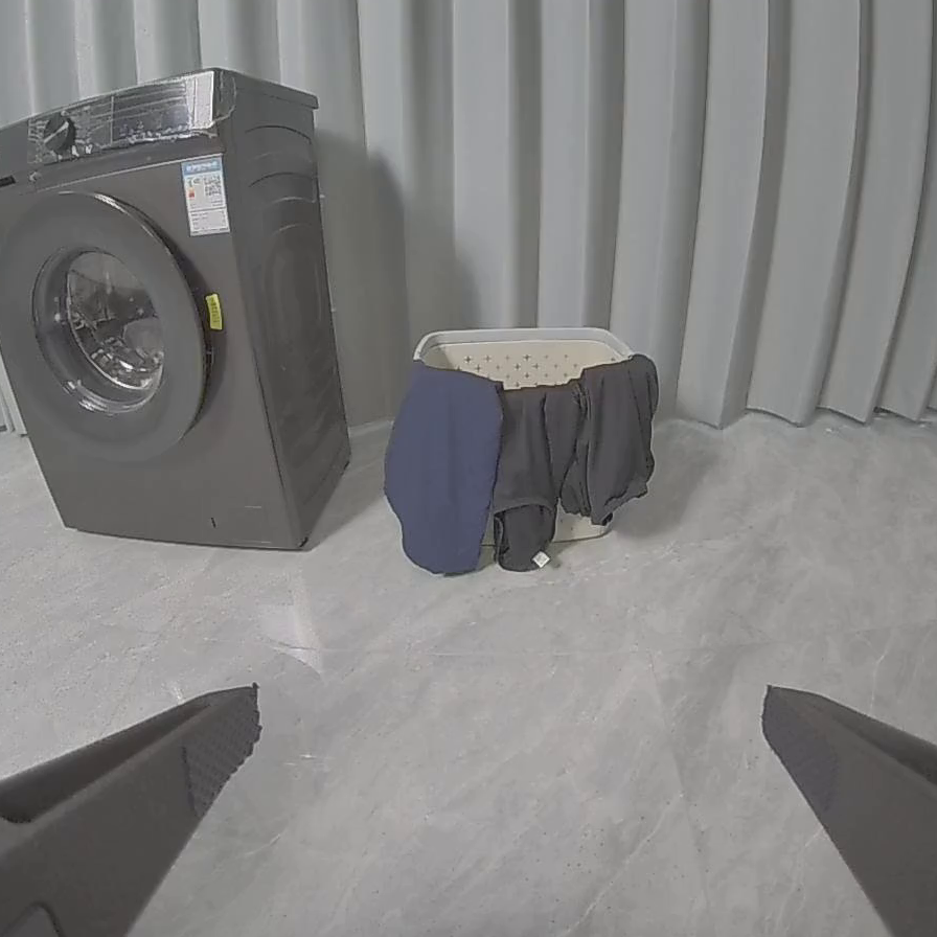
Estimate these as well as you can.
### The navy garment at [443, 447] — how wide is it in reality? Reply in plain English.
That'd be about 195 millimeters.

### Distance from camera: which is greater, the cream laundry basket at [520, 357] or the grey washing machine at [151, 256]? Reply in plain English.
I think the cream laundry basket.

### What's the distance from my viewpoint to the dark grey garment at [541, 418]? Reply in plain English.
867 millimeters.

